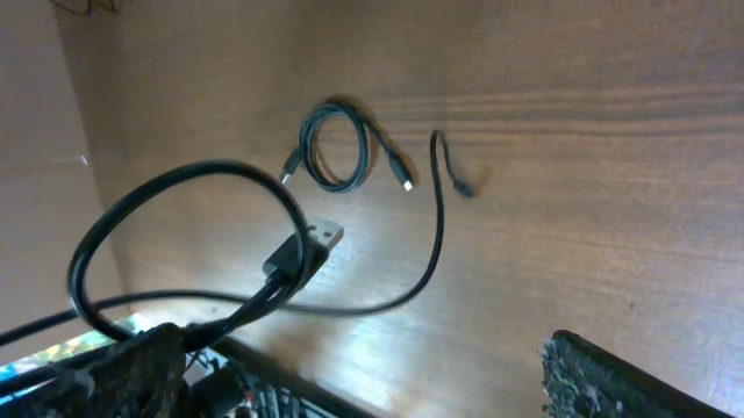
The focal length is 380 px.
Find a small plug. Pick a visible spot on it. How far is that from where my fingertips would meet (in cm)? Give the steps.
Where the fingertips would meet: pixel (367, 347), depth ≈ 9.5 cm
Small plug: pixel (399, 167), depth ≈ 33.2 cm
Ahead = object depth - fingertip depth = 33.2 - 9.5 = 23.7 cm
Right of the fingertips ≈ 2.7 cm
Down from the fingertips ≈ -7.1 cm
Total distance = √(ahead² + right² + down²) = √(23.7² + 2.7² + (-7.1)²) = 24.9 cm
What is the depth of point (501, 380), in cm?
32.1
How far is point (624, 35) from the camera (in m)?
0.22
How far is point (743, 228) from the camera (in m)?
0.20
